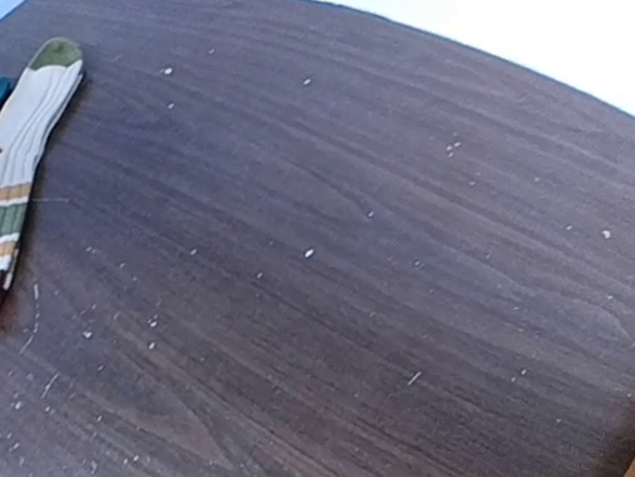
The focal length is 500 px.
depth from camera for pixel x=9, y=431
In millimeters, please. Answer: 269
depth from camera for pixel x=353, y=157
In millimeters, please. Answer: 383
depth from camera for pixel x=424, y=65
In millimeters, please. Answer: 446
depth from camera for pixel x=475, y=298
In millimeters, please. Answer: 313
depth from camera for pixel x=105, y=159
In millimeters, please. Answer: 395
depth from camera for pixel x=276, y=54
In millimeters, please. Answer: 462
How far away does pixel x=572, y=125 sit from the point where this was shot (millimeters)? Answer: 403
